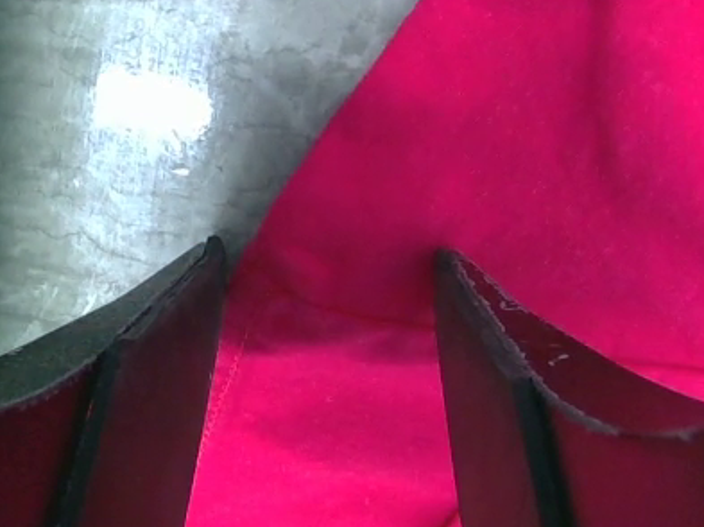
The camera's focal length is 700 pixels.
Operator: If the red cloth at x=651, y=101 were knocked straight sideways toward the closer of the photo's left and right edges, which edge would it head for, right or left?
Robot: Right
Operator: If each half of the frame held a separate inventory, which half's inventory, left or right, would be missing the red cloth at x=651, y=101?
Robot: Left
